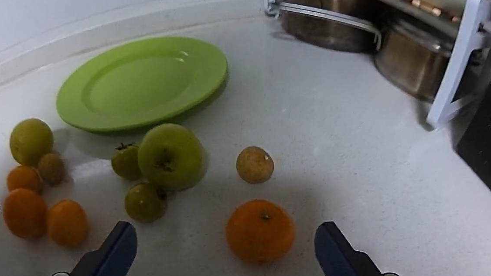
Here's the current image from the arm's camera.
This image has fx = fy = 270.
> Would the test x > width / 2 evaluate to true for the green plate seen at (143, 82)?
no
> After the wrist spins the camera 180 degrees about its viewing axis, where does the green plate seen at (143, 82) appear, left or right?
right
